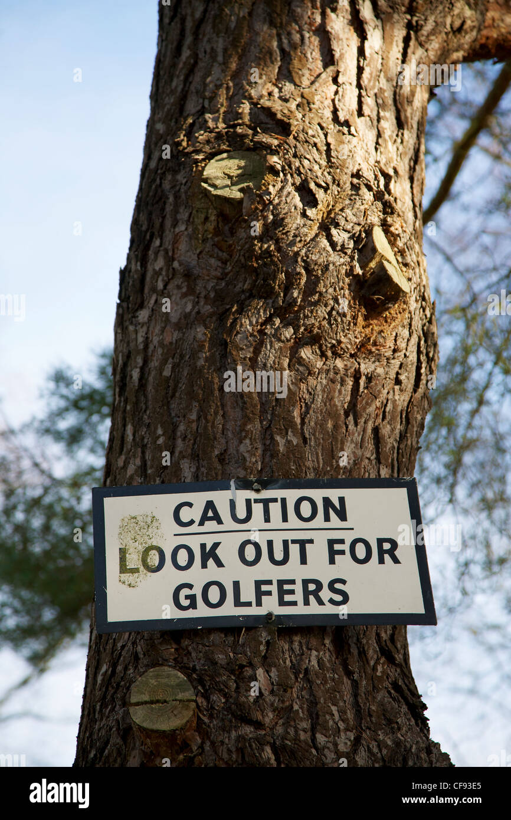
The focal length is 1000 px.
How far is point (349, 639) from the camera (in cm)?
144.5
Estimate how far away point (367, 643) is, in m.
1.459
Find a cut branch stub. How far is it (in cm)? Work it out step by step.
Position in the image: (380, 271)
Edges: (370, 229), (389, 306)
Size in the image = sqrt((389 - 370)^2 + (306 - 229)^2) = 79 px
True size ≈ 12.6 cm
Depth = focal length * true size / size in the image = 1000 * 12.6 / 79 = 159.5 cm
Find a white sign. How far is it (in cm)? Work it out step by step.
Position in the image: (260, 555)
Edges: (95, 557), (425, 553)
Size in the image = sqrt((425 - 95)^2 + (557 - 553)^2) = 330 px
True size ≈ 48.5 cm
Depth = focal length * true size / size in the image = 1000 * 48.5 / 330 = 147.0 cm
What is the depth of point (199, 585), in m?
1.450
